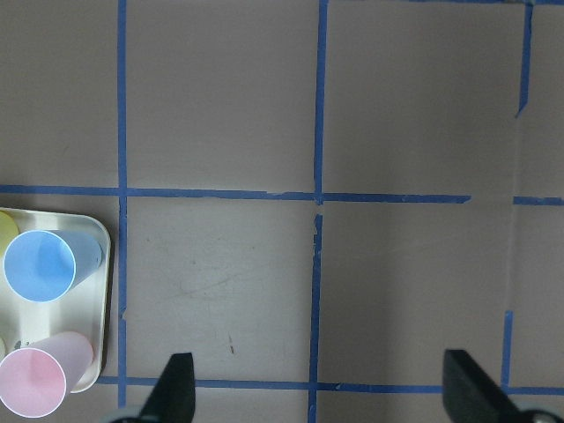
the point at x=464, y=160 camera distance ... 49.5 centimeters
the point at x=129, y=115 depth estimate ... 49.5 centimeters
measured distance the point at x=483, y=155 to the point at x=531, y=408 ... 32.6 centimeters
